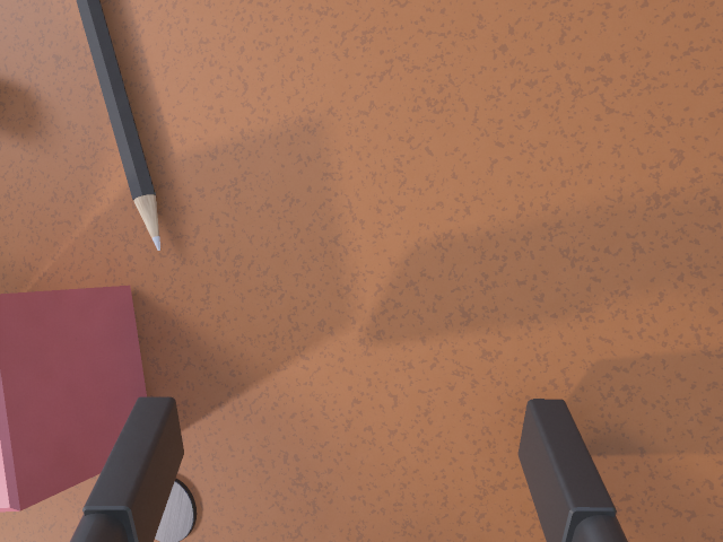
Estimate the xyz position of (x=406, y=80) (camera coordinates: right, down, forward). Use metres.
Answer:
(0.013, -0.054, 0.168)

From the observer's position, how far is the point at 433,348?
16.7 cm

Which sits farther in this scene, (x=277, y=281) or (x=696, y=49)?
(x=277, y=281)

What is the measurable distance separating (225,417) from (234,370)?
15mm

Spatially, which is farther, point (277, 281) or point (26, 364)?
point (277, 281)

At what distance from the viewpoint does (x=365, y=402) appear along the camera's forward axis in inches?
6.84

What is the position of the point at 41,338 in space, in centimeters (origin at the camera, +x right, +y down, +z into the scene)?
(-8.7, 1.8, 16.1)

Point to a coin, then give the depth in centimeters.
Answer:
[177, 515], 19.3 centimeters

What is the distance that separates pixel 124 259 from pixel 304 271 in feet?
0.22

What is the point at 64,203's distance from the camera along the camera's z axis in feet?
0.68

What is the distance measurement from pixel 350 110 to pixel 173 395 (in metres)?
0.11

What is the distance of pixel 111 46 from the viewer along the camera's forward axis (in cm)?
19.4

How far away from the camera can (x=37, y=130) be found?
0.690 feet

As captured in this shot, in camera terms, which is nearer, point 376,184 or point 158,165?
point 376,184

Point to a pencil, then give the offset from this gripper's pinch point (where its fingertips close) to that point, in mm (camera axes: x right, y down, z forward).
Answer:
(120,114), offset (-75, -90, 38)

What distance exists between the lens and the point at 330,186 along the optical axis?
0.18 meters

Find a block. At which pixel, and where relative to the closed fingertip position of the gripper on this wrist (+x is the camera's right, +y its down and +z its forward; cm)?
(63,387), offset (-8.0, -0.7, 1.3)

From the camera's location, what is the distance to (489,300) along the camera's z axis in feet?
0.53

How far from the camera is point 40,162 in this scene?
0.21m

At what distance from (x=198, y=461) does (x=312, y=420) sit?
0.142ft
